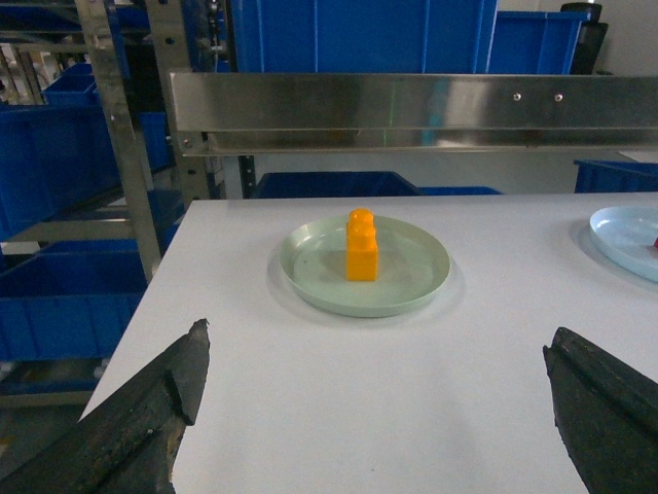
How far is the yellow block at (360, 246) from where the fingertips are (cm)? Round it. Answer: 30 cm
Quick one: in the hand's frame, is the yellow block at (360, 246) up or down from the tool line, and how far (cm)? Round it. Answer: down by 12 cm
